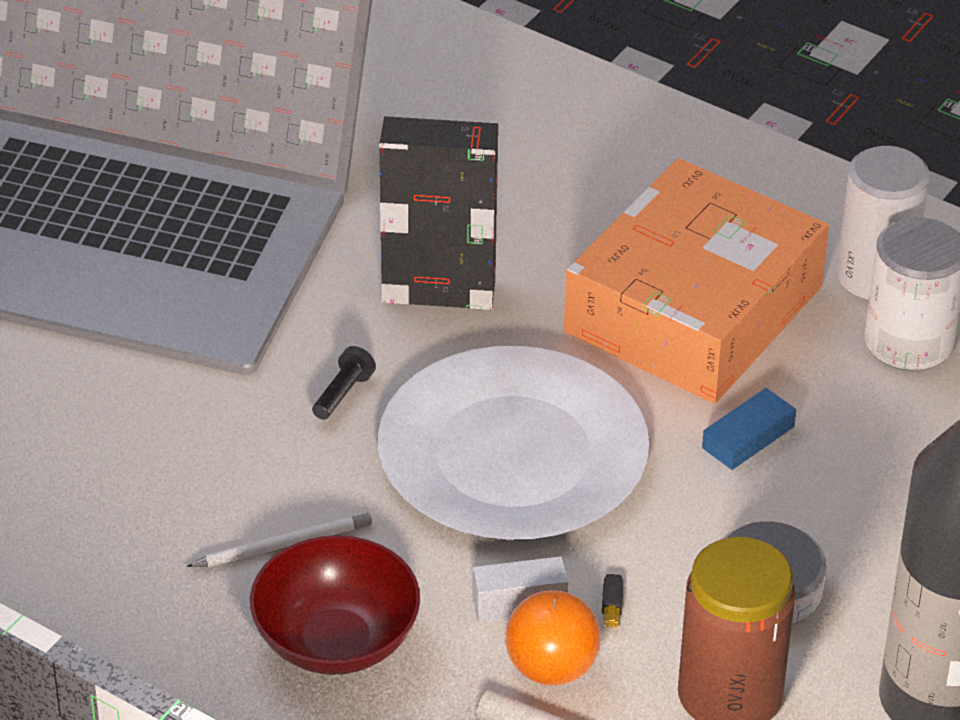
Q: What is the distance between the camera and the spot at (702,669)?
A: 2.25 meters
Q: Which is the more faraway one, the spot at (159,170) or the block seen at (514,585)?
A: the spot at (159,170)
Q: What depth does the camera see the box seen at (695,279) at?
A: 2.53 meters
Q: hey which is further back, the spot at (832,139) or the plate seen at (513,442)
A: the spot at (832,139)
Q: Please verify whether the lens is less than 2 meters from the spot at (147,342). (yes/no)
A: no
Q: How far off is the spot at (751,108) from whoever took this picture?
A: 4.18 meters
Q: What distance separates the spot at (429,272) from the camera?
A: 2.59 meters
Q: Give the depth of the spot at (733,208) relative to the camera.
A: 2.60 meters
